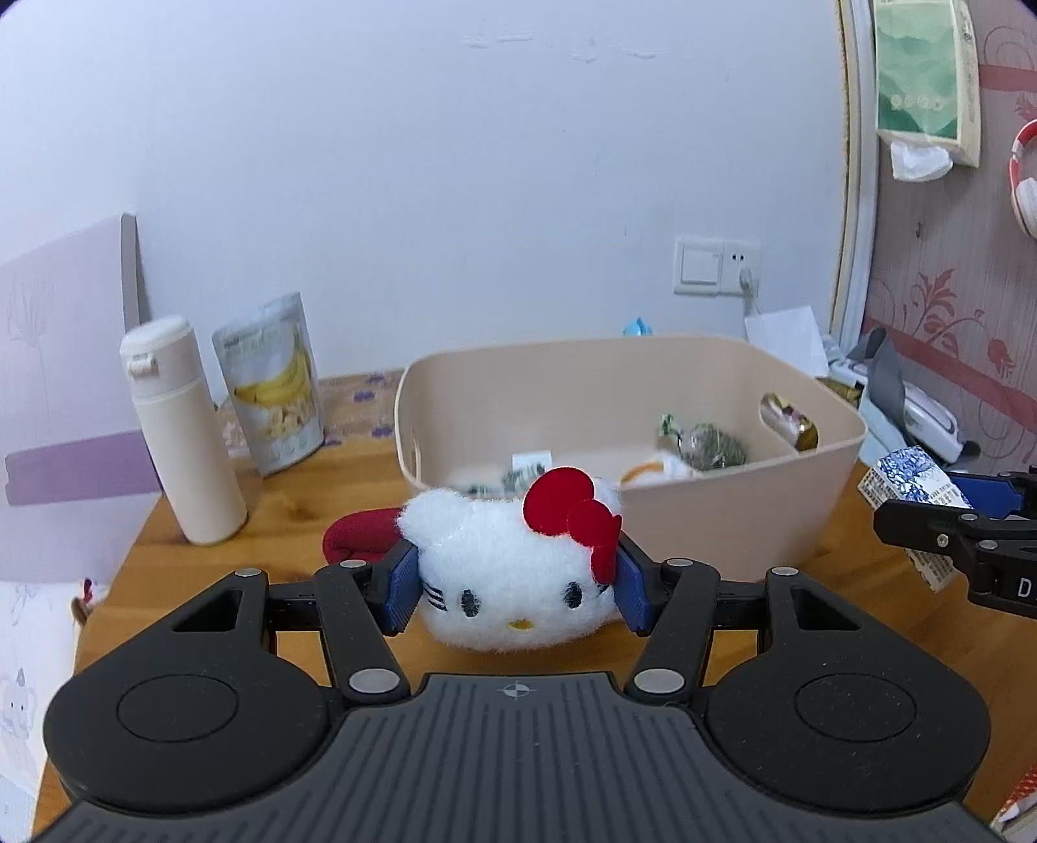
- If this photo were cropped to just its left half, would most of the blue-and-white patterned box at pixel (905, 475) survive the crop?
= no
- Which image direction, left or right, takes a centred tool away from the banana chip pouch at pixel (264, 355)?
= right
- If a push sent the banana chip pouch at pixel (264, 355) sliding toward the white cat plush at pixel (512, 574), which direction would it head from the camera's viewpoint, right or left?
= right
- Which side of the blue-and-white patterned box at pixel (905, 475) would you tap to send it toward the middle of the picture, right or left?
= right
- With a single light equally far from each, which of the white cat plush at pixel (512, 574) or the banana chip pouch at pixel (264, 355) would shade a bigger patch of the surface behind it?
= the banana chip pouch
